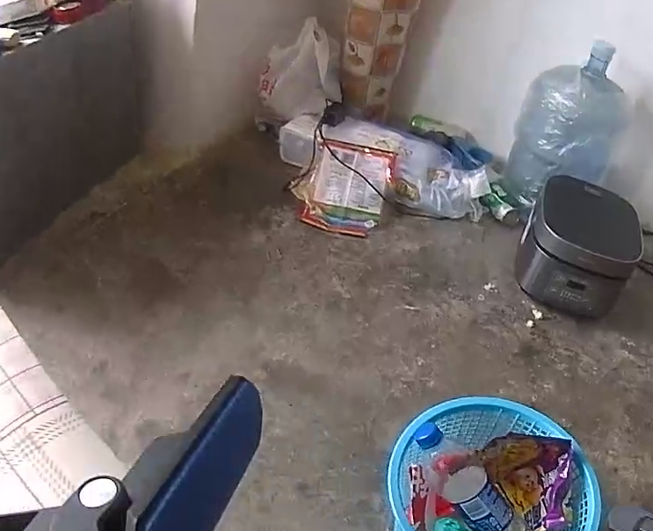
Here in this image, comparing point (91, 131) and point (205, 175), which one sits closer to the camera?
point (91, 131)

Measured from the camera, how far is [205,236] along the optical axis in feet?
3.76

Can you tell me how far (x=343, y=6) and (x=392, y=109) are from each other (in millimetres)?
373

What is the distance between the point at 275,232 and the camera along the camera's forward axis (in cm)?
118.2

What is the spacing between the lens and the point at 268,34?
1.36 meters

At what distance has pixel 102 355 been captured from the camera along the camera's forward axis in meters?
0.89

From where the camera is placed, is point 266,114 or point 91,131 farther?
point 266,114

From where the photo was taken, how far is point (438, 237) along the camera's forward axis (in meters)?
1.24

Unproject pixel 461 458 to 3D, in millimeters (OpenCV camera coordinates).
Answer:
(162, 248, 646)

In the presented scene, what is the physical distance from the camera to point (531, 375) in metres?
0.96

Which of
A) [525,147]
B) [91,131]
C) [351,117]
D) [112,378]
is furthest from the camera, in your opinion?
[351,117]

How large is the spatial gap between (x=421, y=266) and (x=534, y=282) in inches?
9.64

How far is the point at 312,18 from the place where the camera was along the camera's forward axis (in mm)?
1347

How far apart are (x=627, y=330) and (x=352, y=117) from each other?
893 millimetres

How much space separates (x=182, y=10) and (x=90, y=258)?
0.58 metres

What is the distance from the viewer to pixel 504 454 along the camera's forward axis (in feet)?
1.99

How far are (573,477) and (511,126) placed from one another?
114.4 cm

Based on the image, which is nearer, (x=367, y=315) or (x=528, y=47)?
(x=367, y=315)

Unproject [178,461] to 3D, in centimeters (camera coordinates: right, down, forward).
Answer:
(-2.8, 3.5, 9.2)

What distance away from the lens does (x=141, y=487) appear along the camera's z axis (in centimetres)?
8.5

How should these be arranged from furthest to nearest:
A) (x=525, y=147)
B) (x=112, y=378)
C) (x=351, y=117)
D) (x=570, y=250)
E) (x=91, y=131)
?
(x=351, y=117) > (x=525, y=147) > (x=91, y=131) > (x=570, y=250) > (x=112, y=378)

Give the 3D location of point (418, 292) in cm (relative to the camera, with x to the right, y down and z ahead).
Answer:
(18.8, 5.5, 109.5)

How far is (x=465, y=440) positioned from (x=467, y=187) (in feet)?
2.46
